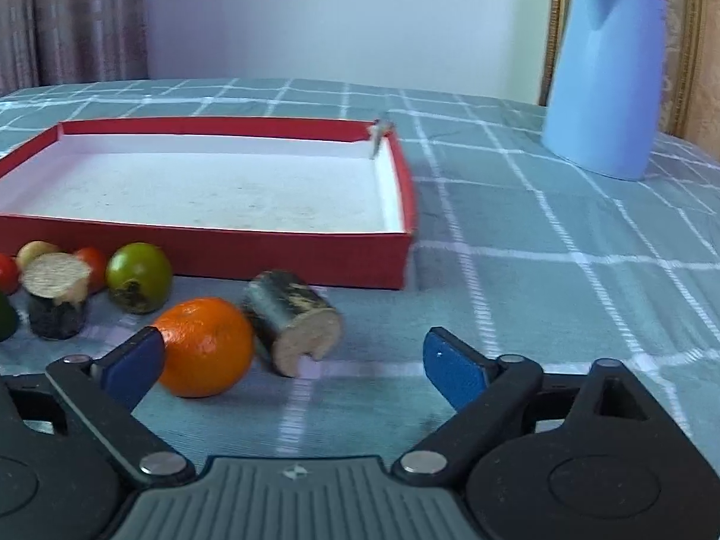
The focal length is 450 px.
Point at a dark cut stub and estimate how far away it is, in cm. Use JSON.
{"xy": [299, 330], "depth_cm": 17.8}
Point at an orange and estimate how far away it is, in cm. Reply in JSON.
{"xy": [207, 344], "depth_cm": 16.0}
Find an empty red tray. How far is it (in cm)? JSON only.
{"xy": [179, 249], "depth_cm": 23.8}
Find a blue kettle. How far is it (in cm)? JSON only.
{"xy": [602, 74], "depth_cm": 38.7}
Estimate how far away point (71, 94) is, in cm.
68.5
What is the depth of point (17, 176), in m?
0.338
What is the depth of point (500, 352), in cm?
19.5
